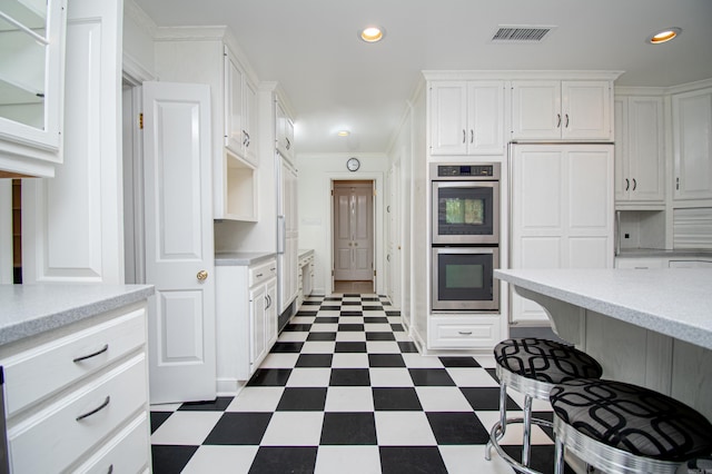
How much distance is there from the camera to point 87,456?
80 cm

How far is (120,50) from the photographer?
116 centimetres

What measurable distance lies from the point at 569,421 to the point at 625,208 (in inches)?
123

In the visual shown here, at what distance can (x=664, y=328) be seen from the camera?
612mm

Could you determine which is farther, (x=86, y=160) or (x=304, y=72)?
(x=304, y=72)

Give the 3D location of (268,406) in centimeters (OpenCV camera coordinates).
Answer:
(-54, 106, 188)

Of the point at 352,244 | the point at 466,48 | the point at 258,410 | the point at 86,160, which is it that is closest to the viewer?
the point at 86,160

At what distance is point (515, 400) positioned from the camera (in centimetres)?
195

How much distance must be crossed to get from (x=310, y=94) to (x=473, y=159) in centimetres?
174

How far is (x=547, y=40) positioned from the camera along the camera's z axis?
2188 millimetres

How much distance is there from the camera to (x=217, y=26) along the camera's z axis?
2.01 metres

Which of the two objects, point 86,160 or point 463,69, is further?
point 463,69

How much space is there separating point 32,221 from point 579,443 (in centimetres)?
185

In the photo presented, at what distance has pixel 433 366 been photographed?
2.45 m

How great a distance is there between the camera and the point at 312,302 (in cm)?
479

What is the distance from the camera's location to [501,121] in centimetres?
260

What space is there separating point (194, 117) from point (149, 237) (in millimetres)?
783

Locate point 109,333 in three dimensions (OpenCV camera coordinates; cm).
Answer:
(-73, 28, 89)

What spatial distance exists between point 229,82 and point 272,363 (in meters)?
2.19

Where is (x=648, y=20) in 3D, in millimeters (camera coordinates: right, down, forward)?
(1933, -1432, 1989)

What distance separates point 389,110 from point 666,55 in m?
2.36

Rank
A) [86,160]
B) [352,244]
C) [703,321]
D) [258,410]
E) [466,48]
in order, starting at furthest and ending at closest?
[352,244], [466,48], [258,410], [86,160], [703,321]

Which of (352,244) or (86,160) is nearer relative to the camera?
(86,160)
